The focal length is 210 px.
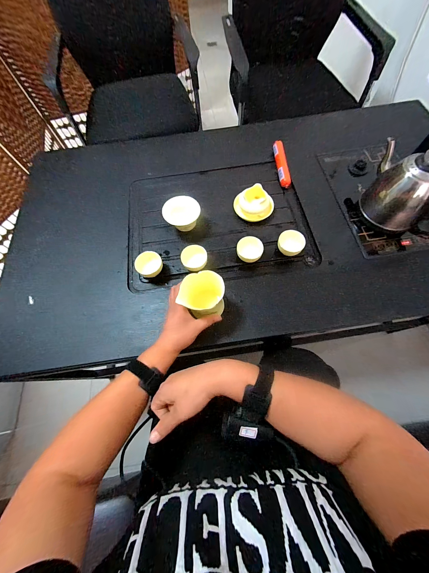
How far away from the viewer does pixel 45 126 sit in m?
1.13

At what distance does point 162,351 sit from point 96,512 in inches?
15.89

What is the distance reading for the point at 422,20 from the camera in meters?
0.77

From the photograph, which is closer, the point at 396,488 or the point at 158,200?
the point at 396,488

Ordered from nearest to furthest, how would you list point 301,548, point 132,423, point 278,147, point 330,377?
point 301,548 → point 132,423 → point 330,377 → point 278,147

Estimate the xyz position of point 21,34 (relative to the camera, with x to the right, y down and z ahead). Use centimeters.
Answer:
(-85.0, -110.9, 93.9)

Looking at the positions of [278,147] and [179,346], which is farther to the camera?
[278,147]

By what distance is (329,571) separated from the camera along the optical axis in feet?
0.54

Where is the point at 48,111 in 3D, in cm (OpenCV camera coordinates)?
(-88.5, -93.6, 114.0)

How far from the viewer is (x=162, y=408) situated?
32.9cm

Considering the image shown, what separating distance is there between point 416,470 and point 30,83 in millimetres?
1791

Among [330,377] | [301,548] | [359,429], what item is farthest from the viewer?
[330,377]

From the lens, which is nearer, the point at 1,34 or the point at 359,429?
the point at 359,429

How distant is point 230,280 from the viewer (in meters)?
0.50

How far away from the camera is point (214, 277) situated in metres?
0.39

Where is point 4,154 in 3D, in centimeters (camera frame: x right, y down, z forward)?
(-81.2, -50.9, 82.5)

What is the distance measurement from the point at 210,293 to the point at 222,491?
262 mm

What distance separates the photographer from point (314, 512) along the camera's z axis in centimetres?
20.7

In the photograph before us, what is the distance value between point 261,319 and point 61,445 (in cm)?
38.1

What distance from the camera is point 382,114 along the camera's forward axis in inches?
28.78

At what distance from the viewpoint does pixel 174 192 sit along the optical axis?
61.0 centimetres

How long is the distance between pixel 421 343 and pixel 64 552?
131.1 cm

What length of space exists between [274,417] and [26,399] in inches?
45.70
